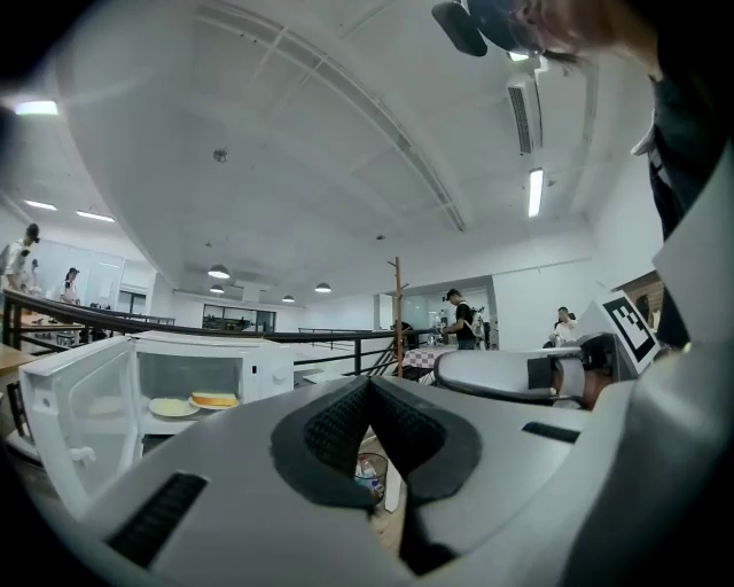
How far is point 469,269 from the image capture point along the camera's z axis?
3.72 metres

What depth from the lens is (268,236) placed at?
4079mm

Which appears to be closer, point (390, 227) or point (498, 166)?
point (498, 166)

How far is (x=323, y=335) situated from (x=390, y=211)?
316.8cm

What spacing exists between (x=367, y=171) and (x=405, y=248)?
252.1cm

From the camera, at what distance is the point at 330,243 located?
472.4 centimetres

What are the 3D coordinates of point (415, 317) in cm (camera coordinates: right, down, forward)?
(161.2, 77.2, 553.4)

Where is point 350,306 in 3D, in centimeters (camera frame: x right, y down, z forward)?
(-51.8, 42.8, 557.6)

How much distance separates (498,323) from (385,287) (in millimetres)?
3016

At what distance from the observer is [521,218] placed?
9.927 feet

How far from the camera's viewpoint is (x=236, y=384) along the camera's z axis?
1.447ft

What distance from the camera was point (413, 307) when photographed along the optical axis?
18.449ft

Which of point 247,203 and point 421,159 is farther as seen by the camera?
point 247,203

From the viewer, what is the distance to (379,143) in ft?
6.74

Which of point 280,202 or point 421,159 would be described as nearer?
point 421,159

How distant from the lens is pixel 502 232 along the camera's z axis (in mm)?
3292

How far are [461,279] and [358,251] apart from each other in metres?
3.03
